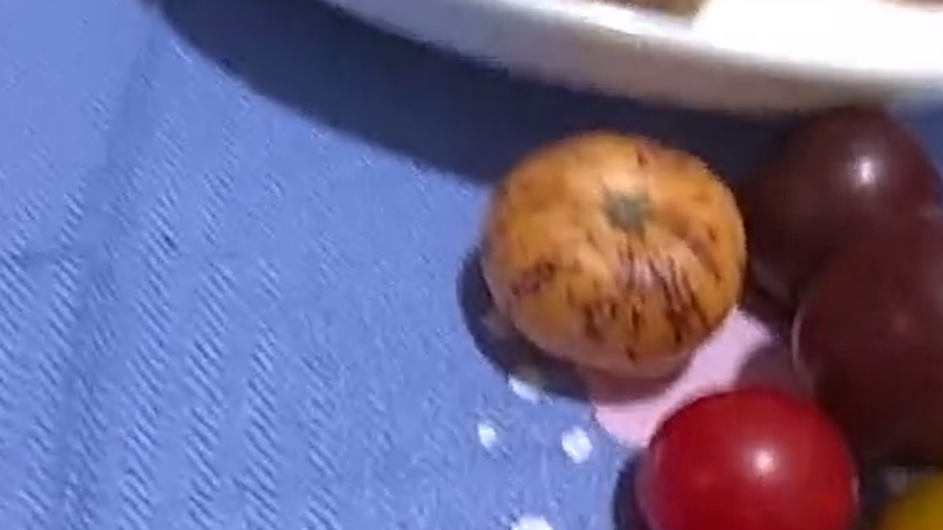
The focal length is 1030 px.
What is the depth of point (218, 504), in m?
0.142
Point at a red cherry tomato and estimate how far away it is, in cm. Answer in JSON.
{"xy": [744, 480], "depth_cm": 13.5}
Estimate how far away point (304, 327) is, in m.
0.160
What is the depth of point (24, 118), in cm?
17.0
